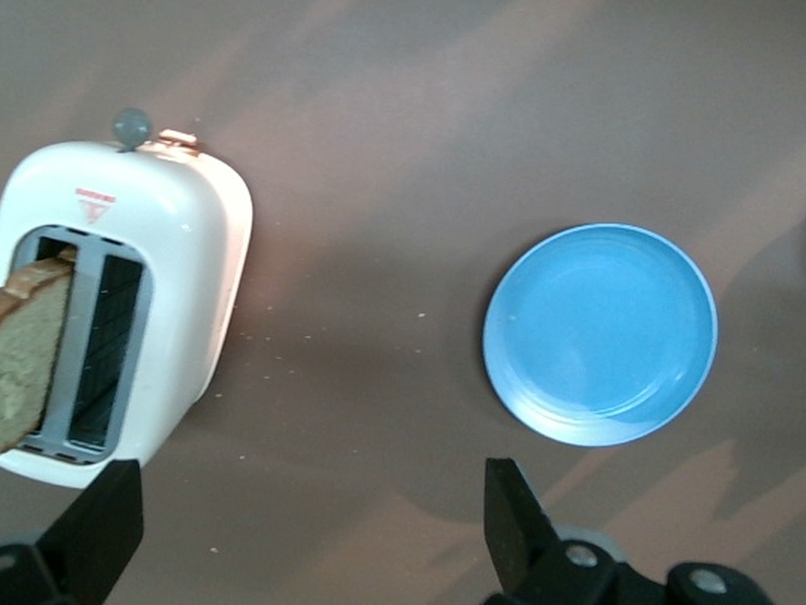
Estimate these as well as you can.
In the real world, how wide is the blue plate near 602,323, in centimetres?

~20.0 centimetres

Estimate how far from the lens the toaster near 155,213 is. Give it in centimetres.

~34.7 centimetres

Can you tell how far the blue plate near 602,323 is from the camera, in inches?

~20.4 inches

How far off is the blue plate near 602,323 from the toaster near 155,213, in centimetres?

~39.2 centimetres

